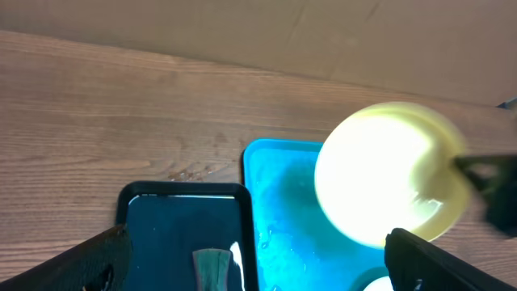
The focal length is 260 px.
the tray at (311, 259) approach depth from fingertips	22.9cm
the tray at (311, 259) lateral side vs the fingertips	right
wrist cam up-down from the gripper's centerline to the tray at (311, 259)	down by 27.8cm
